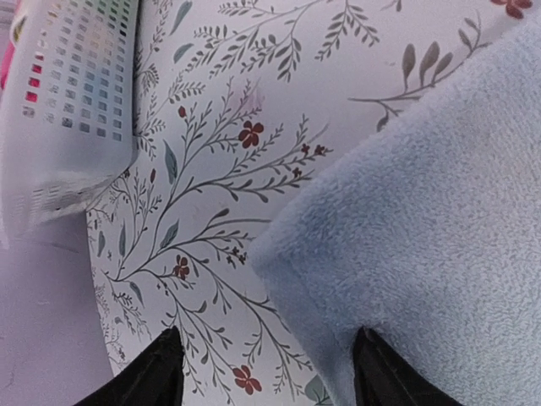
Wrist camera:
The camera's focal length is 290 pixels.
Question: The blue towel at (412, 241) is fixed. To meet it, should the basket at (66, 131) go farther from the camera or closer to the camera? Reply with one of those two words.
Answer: Closer

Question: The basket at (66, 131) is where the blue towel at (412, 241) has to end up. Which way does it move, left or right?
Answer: Left

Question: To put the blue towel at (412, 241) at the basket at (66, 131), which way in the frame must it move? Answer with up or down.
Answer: Up

